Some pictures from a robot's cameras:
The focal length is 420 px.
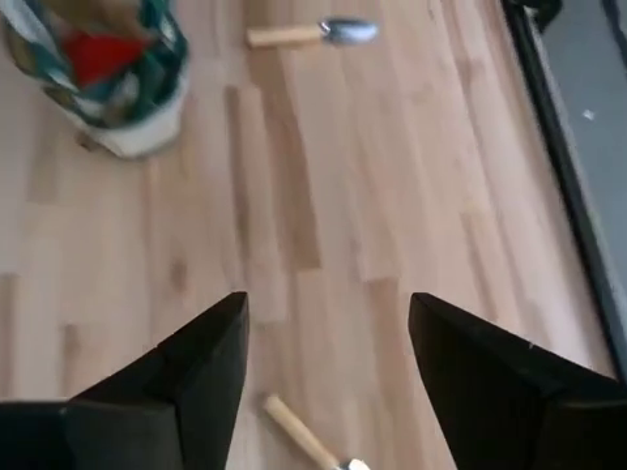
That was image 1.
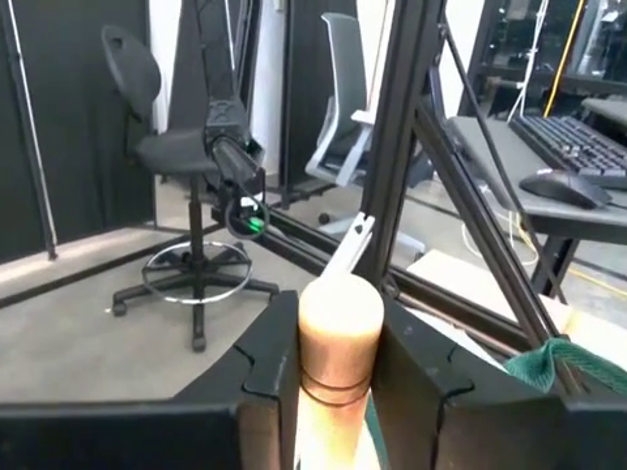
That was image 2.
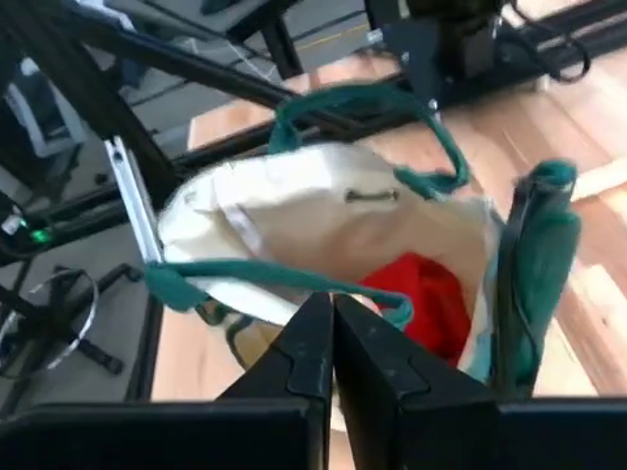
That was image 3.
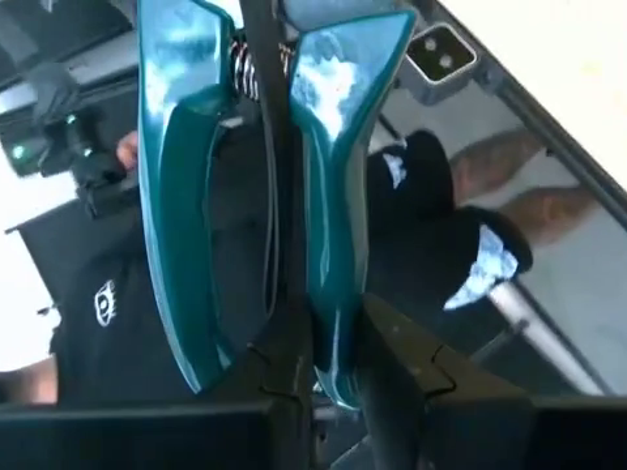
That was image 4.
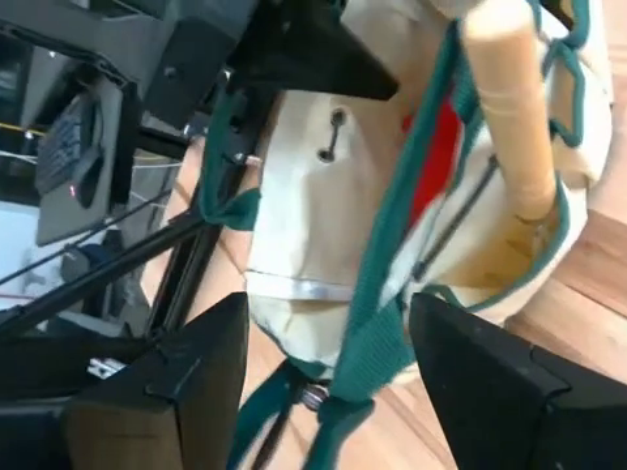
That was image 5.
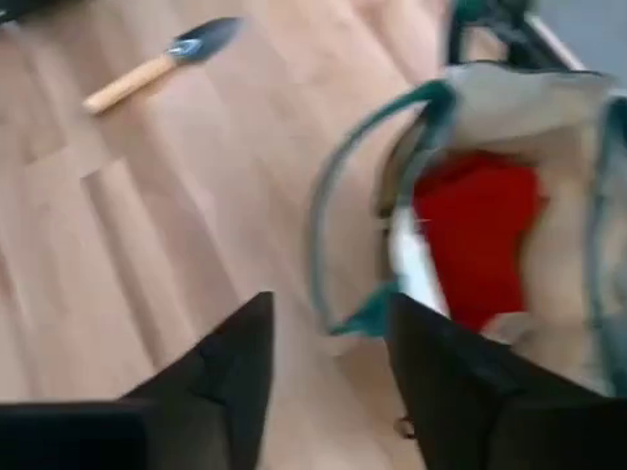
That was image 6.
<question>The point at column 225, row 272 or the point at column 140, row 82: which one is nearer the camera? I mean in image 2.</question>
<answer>The point at column 140, row 82</answer>
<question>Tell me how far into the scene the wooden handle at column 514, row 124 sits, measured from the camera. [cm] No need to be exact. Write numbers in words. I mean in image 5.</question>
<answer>Thirteen centimetres</answer>
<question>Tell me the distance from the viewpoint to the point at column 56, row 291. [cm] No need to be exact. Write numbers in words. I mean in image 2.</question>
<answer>One hundred eighty-two centimetres</answer>
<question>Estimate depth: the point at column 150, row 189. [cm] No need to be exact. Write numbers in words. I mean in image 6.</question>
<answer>Thirty-eight centimetres</answer>
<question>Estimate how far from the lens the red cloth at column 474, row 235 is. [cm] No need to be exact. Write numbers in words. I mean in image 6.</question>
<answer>Twenty-eight centimetres</answer>
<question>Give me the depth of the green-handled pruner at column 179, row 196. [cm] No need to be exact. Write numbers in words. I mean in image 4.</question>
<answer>Nine centimetres</answer>
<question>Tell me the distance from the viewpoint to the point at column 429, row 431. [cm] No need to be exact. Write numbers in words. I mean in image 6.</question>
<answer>Eight centimetres</answer>
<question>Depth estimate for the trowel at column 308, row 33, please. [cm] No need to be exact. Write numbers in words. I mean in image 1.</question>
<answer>Fifty-four centimetres</answer>
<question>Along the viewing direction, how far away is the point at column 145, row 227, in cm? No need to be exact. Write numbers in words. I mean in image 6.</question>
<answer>Thirty-seven centimetres</answer>
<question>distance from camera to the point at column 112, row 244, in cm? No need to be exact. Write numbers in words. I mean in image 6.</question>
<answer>Thirty-six centimetres</answer>
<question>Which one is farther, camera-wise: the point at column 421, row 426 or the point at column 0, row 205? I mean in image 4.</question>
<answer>The point at column 0, row 205</answer>
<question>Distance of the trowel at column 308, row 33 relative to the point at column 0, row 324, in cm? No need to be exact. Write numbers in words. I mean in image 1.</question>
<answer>Forty-eight centimetres</answer>
